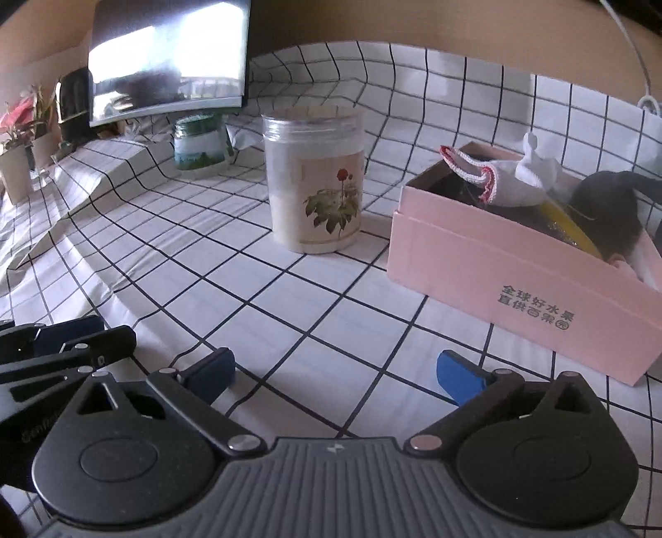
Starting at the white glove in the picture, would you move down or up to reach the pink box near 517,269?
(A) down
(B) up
A
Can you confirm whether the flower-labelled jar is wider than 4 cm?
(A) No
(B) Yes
B
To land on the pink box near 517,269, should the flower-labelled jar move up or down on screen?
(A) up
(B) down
B
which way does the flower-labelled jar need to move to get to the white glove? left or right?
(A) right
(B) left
A
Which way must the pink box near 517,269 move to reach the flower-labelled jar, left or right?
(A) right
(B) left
B
